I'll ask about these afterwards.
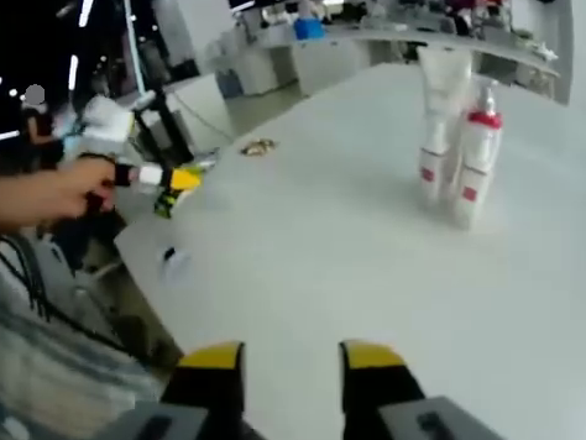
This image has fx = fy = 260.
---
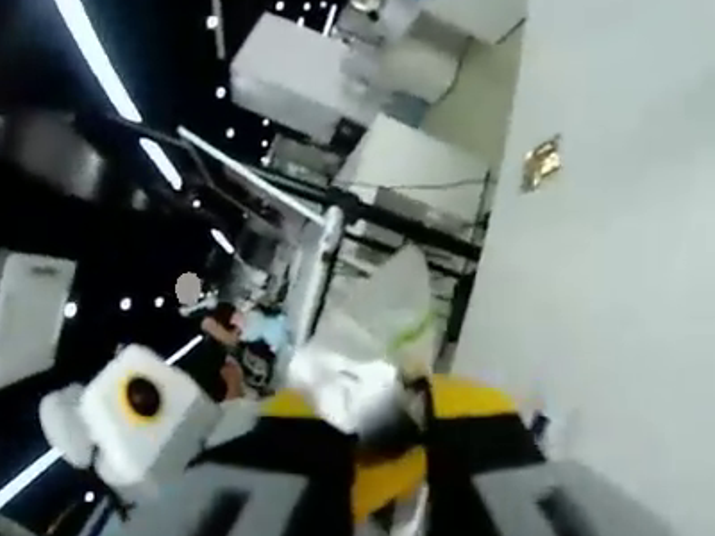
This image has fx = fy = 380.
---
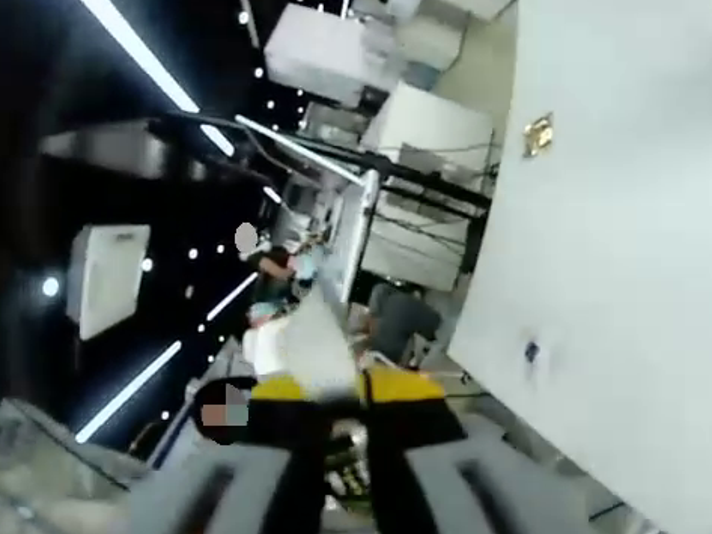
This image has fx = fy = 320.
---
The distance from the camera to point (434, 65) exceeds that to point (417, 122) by one hundred twenty-six centimetres.
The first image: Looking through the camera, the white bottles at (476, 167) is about twenty centimetres away.
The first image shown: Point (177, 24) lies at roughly two hundred ninety-eight centimetres from the camera.
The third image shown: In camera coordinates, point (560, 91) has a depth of thirty-one centimetres.
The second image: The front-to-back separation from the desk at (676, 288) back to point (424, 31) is two hundred eighty-four centimetres.
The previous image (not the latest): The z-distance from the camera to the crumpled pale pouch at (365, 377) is ten centimetres.
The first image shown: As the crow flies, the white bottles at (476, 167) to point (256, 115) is two hundred seventy-nine centimetres.
